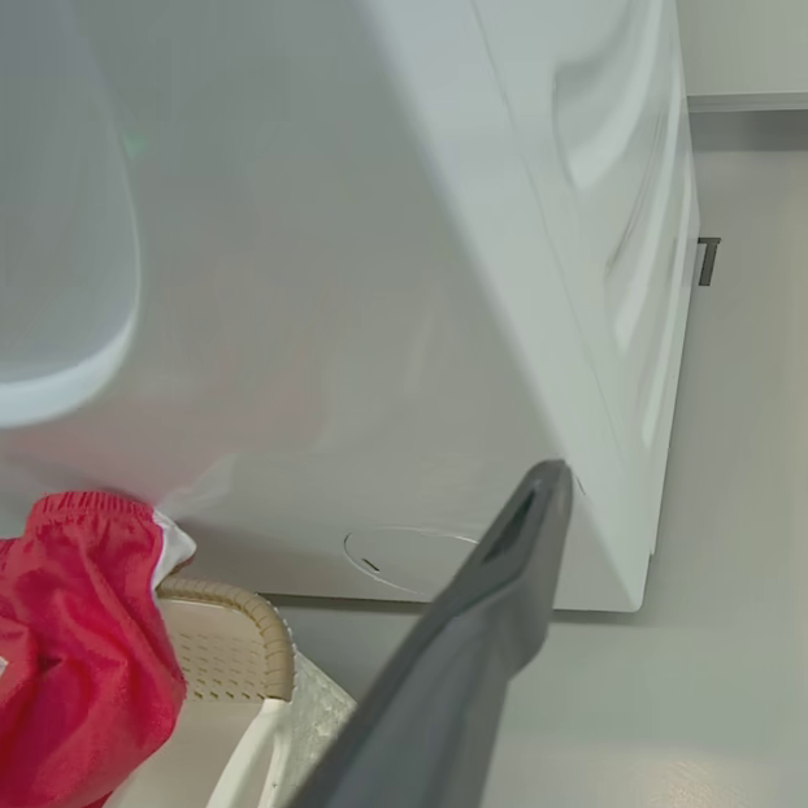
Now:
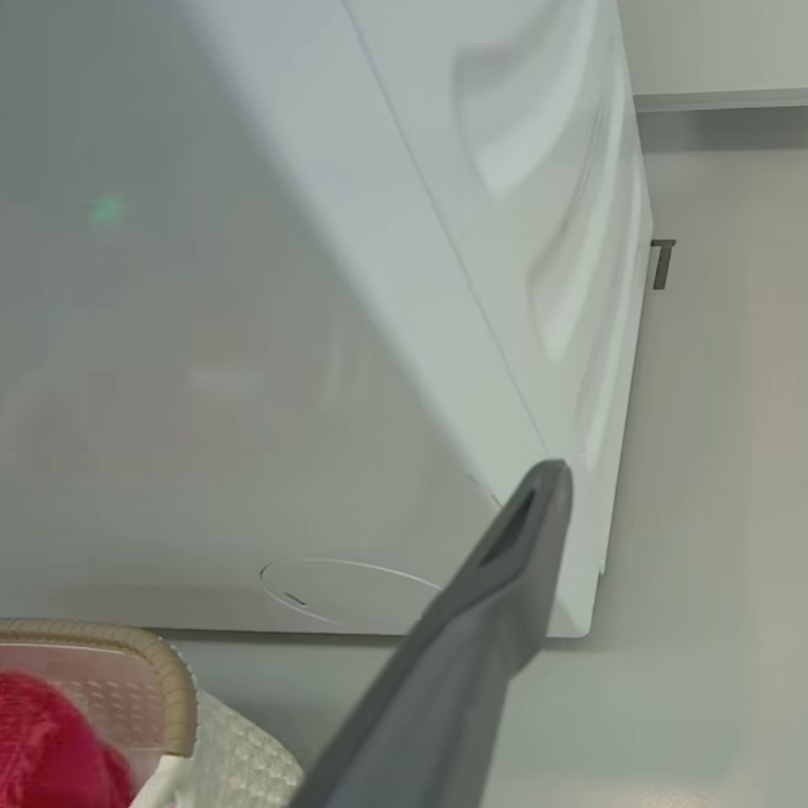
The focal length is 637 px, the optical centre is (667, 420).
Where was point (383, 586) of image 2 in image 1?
[456, 554]
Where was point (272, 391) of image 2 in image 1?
[388, 366]
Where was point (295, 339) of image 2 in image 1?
[419, 319]
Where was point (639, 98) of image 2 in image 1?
[693, 99]
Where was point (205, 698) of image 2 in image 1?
[297, 651]
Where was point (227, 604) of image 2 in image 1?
[306, 568]
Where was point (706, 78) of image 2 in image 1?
[754, 80]
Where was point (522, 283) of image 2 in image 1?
[599, 275]
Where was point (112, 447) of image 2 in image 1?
[231, 414]
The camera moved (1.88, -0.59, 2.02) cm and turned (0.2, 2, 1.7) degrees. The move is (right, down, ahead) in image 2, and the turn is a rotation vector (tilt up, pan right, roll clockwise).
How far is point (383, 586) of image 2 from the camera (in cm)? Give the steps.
Same point in image 1: (456, 554)
Lens distortion: small
With the camera's turn undone = (456, 554) rotated by (-0.2, -2, -1.7) degrees = (435, 565)
Parallax in x = 435 - 383 = 52 px
Pixels from centre = 435 - 667 = -232 px
Depth = (focal length * move right - pixels from centre * move ahead) / parallax = (637 * 1.88 - (-232) * 2.02) / 52 = (1197.56 - (-468.64)) / 52 = 1666.2 / 52 = 32.0 cm
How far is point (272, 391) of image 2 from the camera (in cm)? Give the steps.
Same point in image 1: (388, 366)
Lens distortion: small
With the camera's turn undone = (388, 366) rotated by (-0.2, -2, -1.7) degrees = (360, 376)
Parallax in x = 360 - 272 = 88 px
Pixels from centre = 360 - 667 = -307 px
Depth = (focal length * move right - pixels from centre * move ahead) / parallax = (637 * 1.88 - (-307) * 2.02) / 88 = (1197.56 - (-620.14)) / 88 = 1817.7 / 88 = 20.7 cm
